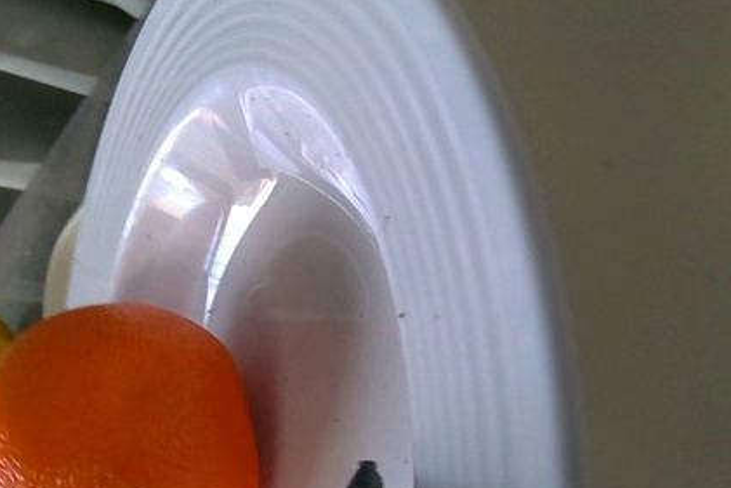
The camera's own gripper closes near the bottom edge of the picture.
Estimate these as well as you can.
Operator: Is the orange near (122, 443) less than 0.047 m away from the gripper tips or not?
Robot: no
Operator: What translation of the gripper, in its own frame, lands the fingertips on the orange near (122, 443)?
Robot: Using the gripper's own axes, the move from the fingertips to the orange near (122, 443) is 6.0 cm to the left, 2.3 cm down and 3.6 cm forward.
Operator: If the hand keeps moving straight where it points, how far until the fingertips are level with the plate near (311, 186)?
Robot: Looking down the gripper's axis, the fingertips are behind the plate near (311, 186) by 7.1 cm.
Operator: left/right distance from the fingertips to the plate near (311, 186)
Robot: The left/right displacement of the plate near (311, 186) relative to the tool tip is 2.1 cm to the left.
